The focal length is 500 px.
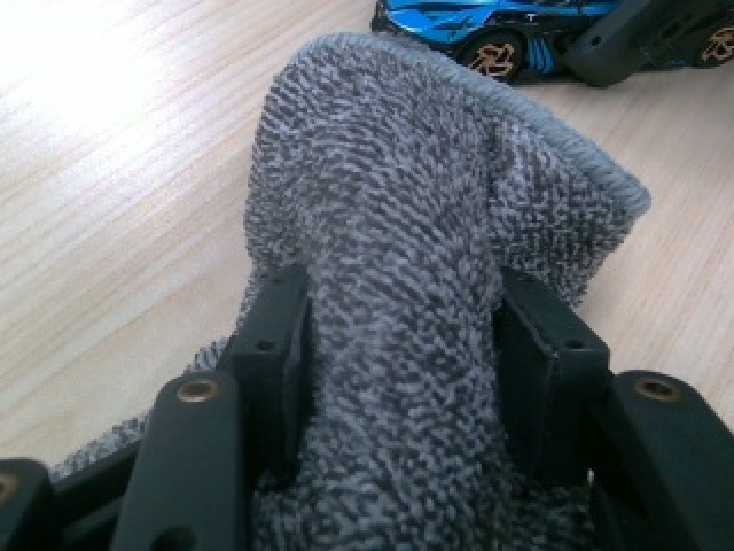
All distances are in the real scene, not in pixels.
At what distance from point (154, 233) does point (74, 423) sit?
0.054 meters

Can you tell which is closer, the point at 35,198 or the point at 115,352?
the point at 115,352

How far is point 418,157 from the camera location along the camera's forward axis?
0.089 meters

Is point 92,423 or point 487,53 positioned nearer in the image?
point 92,423

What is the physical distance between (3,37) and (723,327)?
25.8 centimetres

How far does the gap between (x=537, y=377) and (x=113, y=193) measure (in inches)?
5.11

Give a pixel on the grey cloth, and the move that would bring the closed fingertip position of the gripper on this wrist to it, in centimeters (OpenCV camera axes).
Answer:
[416,207], offset (0.2, -1.8, -2.9)

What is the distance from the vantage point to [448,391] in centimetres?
7.1

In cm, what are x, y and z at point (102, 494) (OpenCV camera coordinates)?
(-3.4, 2.8, 6.2)

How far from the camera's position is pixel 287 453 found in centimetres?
7.0

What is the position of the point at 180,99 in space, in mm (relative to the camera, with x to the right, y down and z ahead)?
(-65, -61, 168)

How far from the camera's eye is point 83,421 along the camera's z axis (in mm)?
110

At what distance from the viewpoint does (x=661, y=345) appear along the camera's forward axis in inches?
5.04

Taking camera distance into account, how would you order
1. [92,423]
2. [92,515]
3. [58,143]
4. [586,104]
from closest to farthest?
[92,515] → [92,423] → [58,143] → [586,104]

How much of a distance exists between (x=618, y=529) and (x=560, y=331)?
2.7 cm

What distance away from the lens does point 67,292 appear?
0.417ft

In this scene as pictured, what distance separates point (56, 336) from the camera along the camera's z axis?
0.395 feet

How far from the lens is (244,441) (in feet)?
0.203
